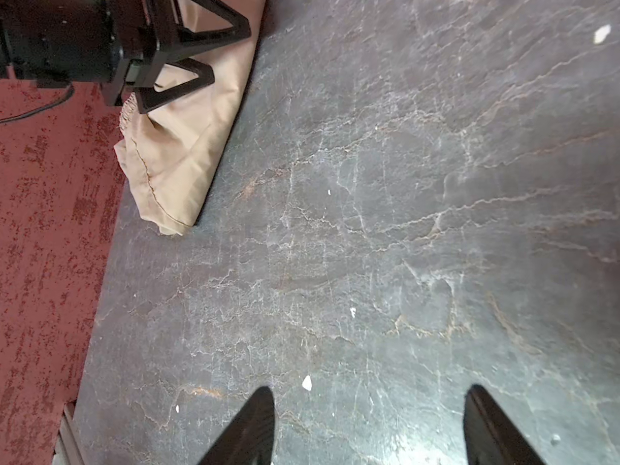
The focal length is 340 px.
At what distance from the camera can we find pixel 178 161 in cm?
39.7

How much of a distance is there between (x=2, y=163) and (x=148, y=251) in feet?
0.932

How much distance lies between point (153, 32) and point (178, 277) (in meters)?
0.239

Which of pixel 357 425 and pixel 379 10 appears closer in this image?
pixel 357 425

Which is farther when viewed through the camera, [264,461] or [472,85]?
[472,85]

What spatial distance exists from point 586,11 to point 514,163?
7.0 centimetres

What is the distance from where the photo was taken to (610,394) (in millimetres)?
114

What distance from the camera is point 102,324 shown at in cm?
58.5

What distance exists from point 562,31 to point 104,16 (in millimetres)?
293

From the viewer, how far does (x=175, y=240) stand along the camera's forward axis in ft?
1.417

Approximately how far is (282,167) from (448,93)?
152mm

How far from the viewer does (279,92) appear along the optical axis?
311 mm

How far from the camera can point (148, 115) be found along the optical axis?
41.6cm

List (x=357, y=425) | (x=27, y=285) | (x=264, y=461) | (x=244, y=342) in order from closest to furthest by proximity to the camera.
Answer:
(x=264, y=461)
(x=357, y=425)
(x=244, y=342)
(x=27, y=285)

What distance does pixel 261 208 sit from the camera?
0.306 meters

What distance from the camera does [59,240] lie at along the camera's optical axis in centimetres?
63.7

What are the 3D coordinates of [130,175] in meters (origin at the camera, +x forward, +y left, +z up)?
(0.441, 0.207, 0.064)

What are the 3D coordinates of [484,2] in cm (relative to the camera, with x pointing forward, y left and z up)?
(16.9, -9.6, 11.9)

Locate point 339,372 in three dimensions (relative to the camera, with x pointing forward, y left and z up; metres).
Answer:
(0.215, -0.020, -0.081)

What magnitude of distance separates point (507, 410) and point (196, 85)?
35.4 centimetres

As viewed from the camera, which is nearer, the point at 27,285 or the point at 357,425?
the point at 357,425

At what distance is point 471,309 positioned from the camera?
6.17 inches

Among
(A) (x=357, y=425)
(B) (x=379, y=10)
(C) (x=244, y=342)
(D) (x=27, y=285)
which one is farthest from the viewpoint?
(D) (x=27, y=285)
